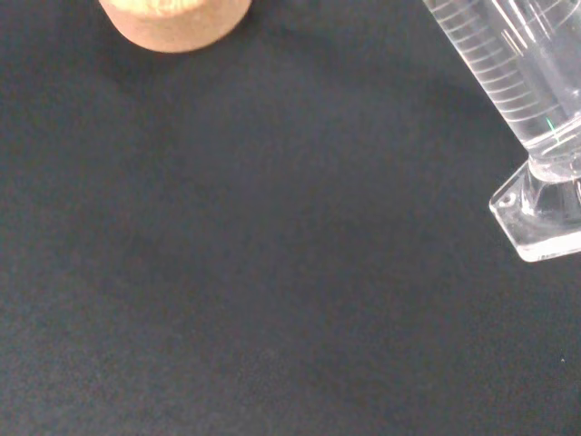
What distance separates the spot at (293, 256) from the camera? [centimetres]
About 24.5 cm.
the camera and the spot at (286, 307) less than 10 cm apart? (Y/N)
N
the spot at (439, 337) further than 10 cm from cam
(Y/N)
Y
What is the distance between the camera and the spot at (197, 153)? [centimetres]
Its depth is about 26.3 cm.
